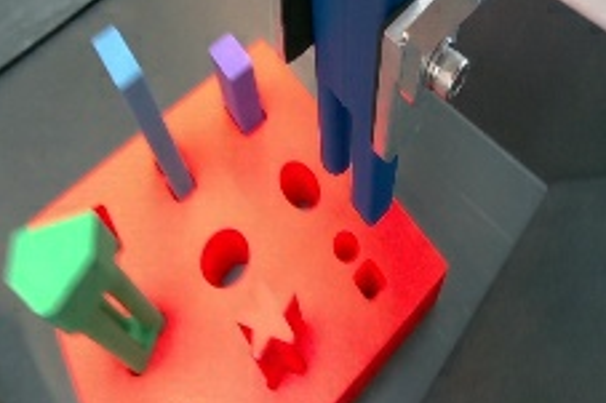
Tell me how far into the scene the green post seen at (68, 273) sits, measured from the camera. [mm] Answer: around 192 millimeters
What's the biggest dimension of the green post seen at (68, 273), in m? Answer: around 0.101 meters
